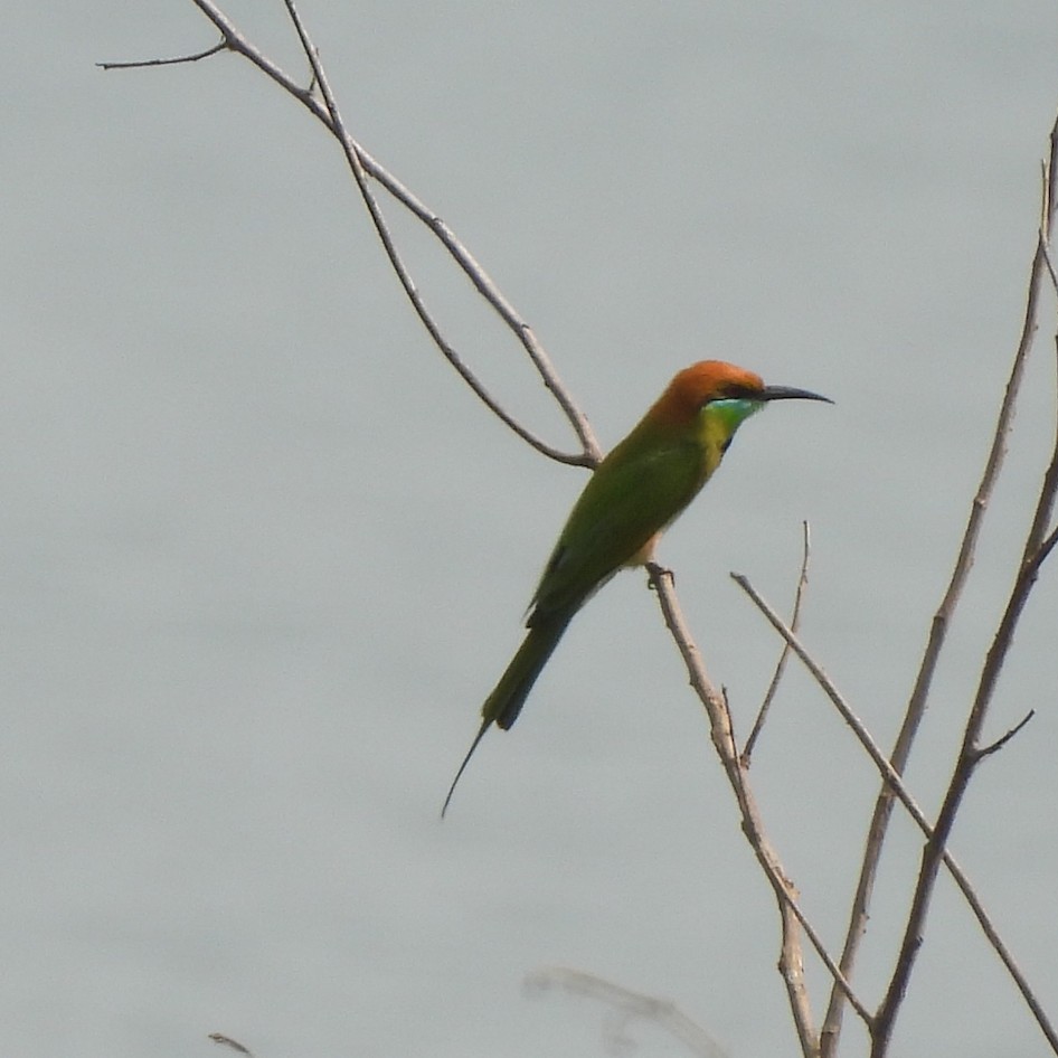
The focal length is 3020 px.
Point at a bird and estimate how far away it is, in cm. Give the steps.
Position in the image: (626, 513)
Opposite edges: (445, 811), (736, 368)
Apparent span = √((736 - 445)² + (811 - 368)²) = 530 px
Physical span ≈ 22.0 cm
Distance = focal length · physical span / apparent span = 3020 · 22.0 / 530 = 125.4 cm
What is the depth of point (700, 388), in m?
1.289
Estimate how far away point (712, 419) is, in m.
1.294
